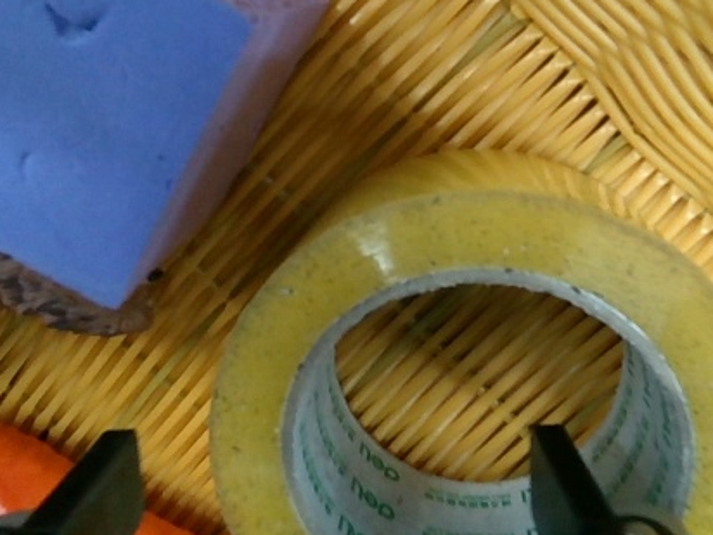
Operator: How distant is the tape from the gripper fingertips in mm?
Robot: I'd put it at 20 millimeters.
